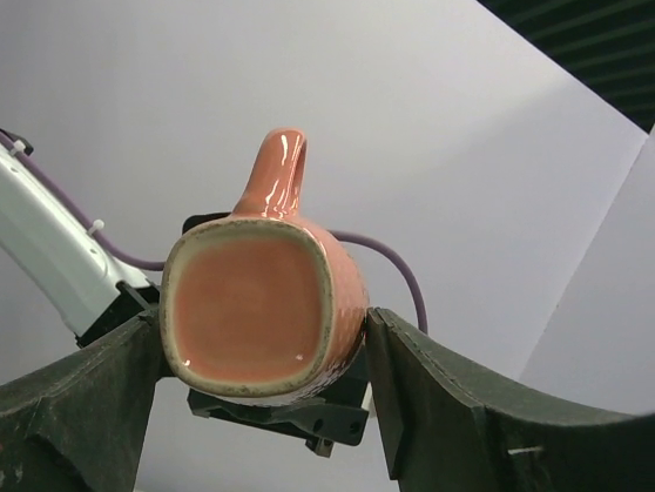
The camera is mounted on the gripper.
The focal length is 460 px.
Prompt: Give me the fingertip distance to the pink mug located at x=264, y=298. Report lengths in mm. Just the number.
Response: 42

